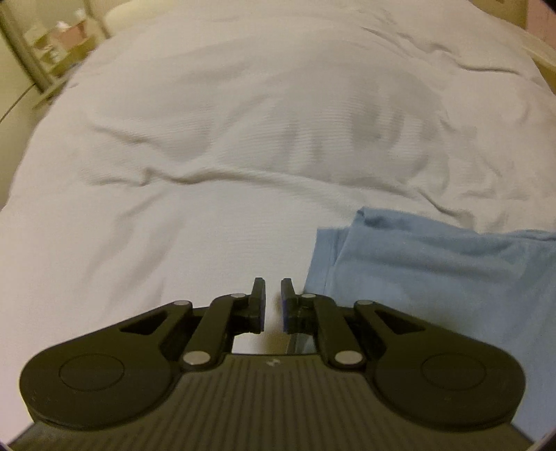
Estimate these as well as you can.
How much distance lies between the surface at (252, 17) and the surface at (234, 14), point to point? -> around 5.9 cm
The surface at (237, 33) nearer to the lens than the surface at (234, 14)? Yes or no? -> yes
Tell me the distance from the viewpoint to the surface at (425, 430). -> around 3.5 cm
